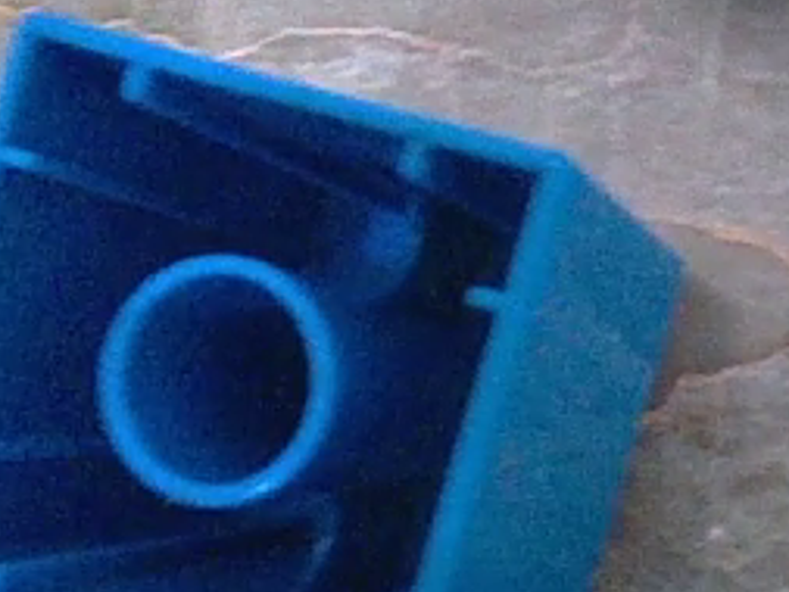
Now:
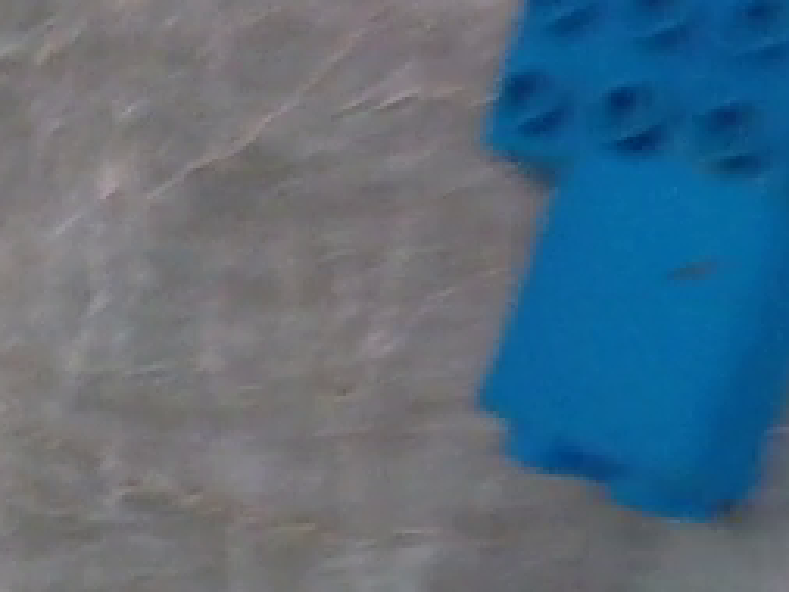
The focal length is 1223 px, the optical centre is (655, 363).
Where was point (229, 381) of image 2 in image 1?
out of view
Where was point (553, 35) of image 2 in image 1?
out of view
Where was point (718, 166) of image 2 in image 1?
out of view
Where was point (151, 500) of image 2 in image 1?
out of view
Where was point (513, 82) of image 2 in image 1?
out of view
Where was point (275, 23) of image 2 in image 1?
out of view
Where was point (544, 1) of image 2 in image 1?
out of view
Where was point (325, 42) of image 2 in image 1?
out of view
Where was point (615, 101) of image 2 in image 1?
out of view
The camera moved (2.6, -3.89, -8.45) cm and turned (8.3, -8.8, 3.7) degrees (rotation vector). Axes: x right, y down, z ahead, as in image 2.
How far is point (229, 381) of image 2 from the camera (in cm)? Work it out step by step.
In image 1: out of view, so can't triangulate
Estimated depth ≈ 21.5 cm
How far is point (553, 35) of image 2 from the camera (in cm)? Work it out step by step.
In image 1: out of view, so can't triangulate
Estimated depth ≈ 18.1 cm
